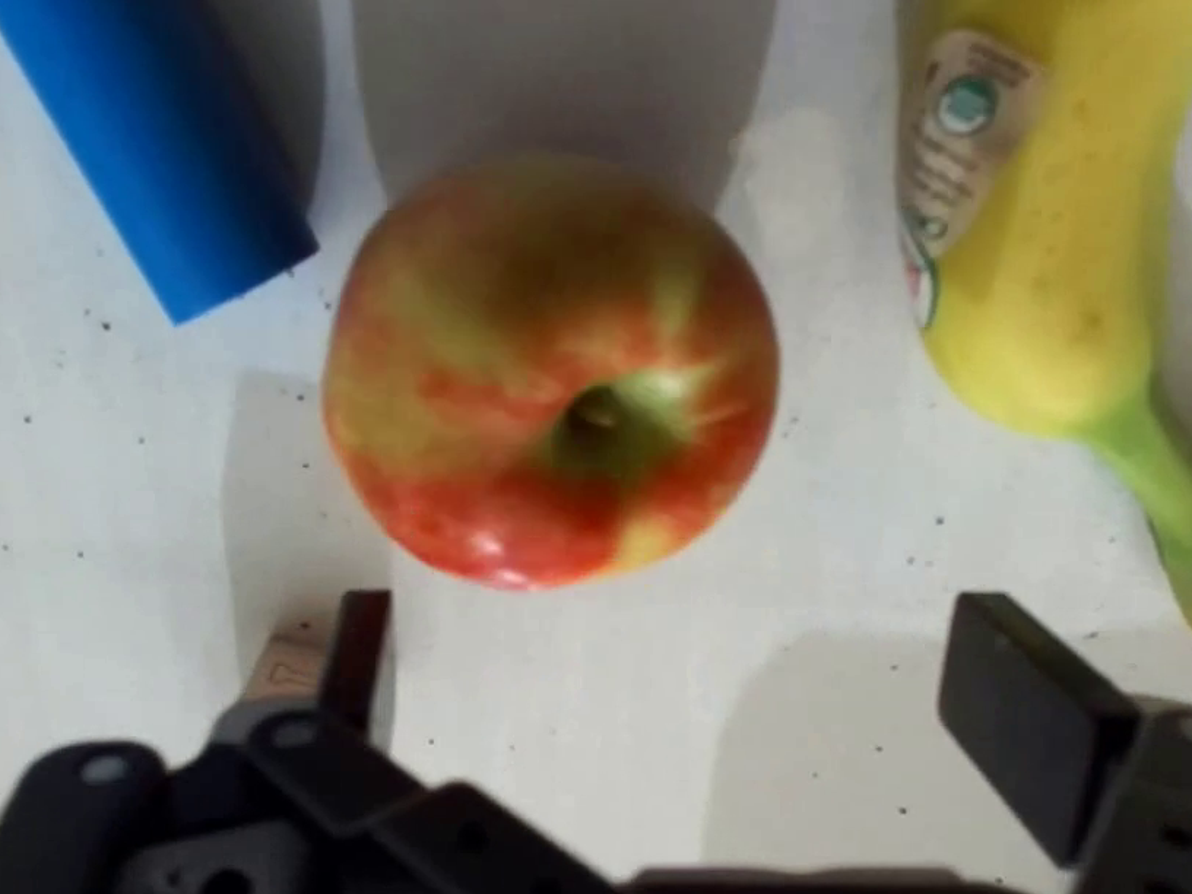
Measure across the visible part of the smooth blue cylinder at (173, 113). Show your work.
True size ~ 3.1 cm
Opposite edges: (81, 167), (243, 74)
Apparent size = sqrt((243 - 81)**2 + (167 - 74)**2) = 187 px
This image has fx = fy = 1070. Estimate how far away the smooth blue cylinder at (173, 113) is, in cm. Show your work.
Depth = focal length * true size / apparent size = 1070 * 3.1 / 187 = 17.7 cm
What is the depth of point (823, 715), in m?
0.230
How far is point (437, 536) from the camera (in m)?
0.149
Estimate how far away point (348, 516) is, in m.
0.220
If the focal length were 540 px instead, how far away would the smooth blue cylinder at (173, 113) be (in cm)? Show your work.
Depth = focal length * true size / apparent size = 540 * 3.1 / 187 = 9.0 cm
